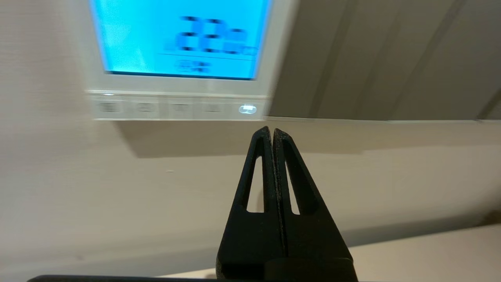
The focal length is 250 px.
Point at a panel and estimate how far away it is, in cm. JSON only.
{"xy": [180, 84], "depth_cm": 12.2}
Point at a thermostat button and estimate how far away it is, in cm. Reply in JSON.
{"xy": [247, 109], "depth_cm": 14.0}
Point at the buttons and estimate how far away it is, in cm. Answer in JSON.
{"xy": [156, 107], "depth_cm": 12.7}
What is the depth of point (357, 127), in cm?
19.3
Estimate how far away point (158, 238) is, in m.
0.238
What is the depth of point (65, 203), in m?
0.180
